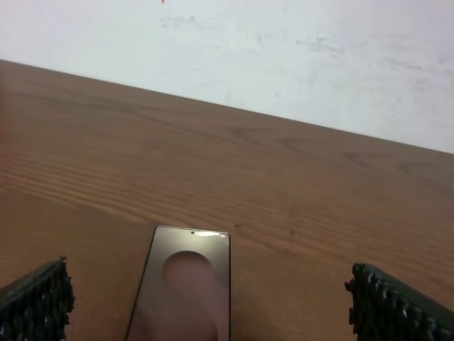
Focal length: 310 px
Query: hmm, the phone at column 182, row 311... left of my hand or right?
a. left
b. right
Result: a
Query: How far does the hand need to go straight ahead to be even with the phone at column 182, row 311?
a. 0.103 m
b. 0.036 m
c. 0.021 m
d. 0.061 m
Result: a
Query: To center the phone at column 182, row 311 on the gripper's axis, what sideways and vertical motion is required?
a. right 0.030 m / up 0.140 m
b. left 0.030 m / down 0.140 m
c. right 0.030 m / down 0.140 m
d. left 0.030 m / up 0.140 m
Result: b
